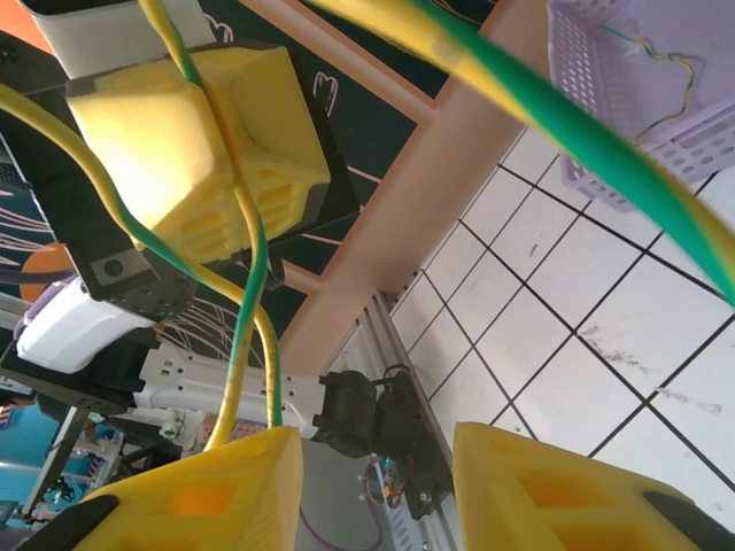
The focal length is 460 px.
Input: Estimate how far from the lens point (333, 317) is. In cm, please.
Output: ~85.6 cm
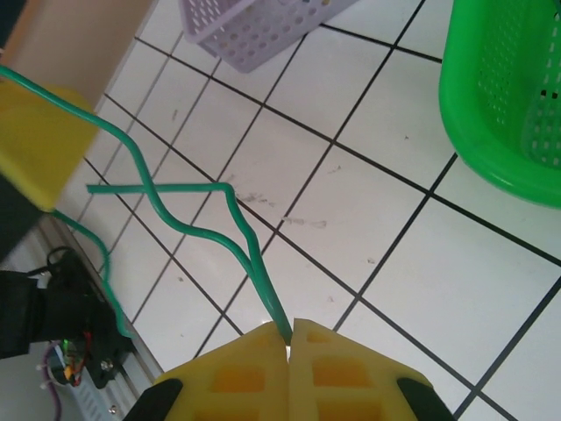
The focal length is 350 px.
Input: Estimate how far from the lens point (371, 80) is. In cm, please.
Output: ~31.5 cm
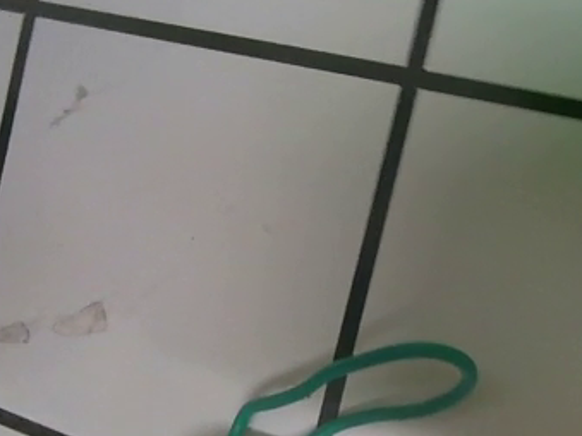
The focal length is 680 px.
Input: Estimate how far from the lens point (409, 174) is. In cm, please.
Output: ~13.8 cm
